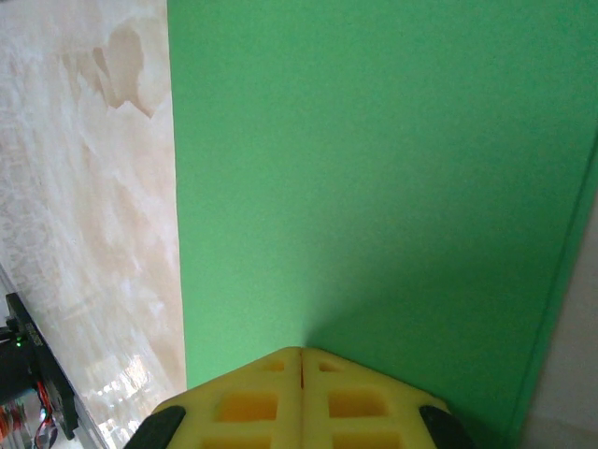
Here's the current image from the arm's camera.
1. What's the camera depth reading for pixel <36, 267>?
316 mm.
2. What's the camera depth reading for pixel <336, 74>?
68 mm.
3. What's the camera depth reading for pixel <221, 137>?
96 mm.
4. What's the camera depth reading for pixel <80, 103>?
158 mm.
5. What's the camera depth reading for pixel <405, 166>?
63 mm.
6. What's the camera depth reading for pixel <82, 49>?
143 mm.
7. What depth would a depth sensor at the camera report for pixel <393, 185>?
66 mm.
